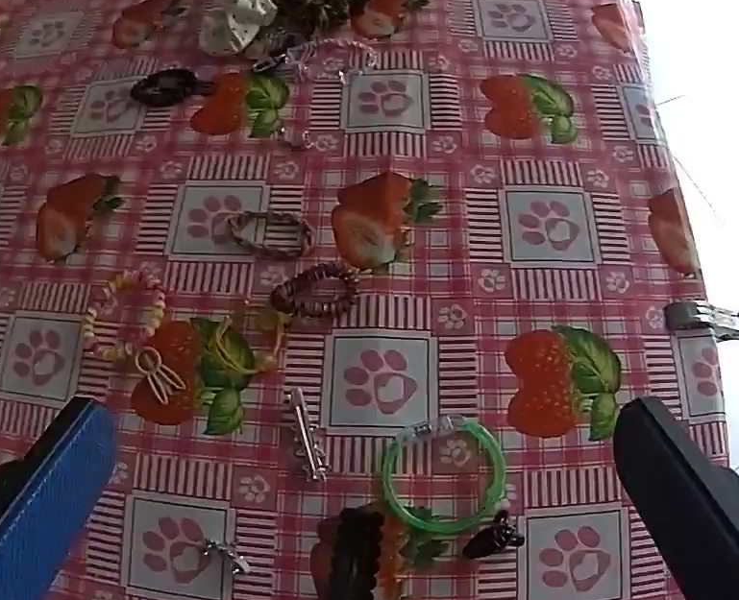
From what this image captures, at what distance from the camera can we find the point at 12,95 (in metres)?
0.51

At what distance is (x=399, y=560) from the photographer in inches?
13.57

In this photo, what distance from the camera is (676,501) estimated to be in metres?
0.09

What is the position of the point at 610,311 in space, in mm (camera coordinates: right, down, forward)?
(177, 11, 410)

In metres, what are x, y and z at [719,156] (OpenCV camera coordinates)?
(0.831, -0.319, 1.194)

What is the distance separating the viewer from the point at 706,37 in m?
1.35

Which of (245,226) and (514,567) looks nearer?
(514,567)

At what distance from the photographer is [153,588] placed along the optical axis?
0.34 m

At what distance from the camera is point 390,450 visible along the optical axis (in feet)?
1.21

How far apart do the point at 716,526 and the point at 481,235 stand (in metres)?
0.37

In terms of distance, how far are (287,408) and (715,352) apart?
1.044ft

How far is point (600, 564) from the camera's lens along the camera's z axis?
339mm

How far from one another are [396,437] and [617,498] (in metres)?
0.16

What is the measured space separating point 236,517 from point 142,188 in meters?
0.27

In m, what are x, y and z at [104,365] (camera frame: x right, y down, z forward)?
(-0.191, 0.051, 0.397)

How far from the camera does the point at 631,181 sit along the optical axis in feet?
1.49

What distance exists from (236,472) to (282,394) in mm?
61

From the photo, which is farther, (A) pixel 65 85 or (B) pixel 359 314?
(A) pixel 65 85

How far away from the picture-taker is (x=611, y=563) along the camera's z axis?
1.113ft

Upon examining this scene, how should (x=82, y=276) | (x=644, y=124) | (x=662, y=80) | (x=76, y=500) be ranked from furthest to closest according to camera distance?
(x=662, y=80), (x=644, y=124), (x=82, y=276), (x=76, y=500)

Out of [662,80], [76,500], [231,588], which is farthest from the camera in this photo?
[662,80]

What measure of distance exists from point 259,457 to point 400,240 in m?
0.18

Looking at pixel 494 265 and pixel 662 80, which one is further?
pixel 662 80
